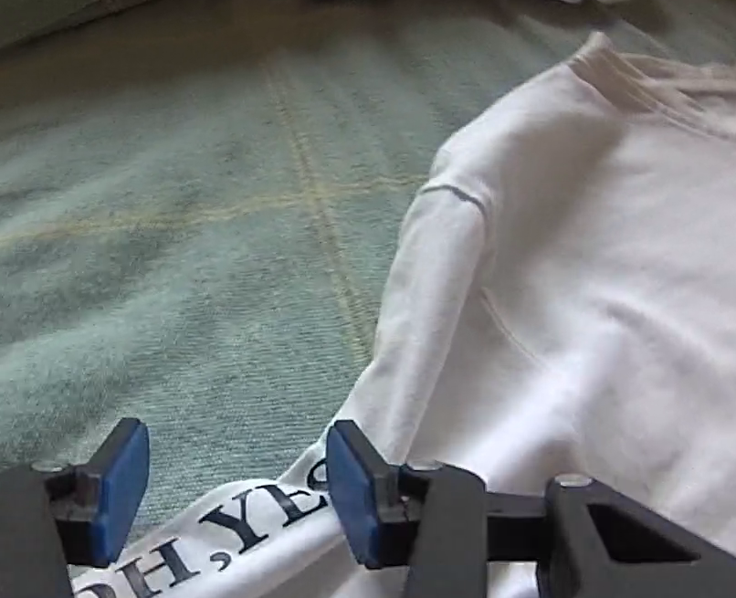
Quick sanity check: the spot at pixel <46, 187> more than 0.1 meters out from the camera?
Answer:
Yes
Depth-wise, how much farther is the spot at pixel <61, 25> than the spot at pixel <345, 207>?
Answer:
0.095 meters
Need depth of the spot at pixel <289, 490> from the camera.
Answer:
0.158 meters
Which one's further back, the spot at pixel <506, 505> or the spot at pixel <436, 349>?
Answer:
The spot at pixel <436, 349>
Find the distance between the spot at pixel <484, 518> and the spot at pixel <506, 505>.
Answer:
0.013 meters
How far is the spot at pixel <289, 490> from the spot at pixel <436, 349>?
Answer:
0.052 meters
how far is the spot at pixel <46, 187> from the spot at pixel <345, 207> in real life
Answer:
0.118 meters
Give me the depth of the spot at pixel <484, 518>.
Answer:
0.090 meters
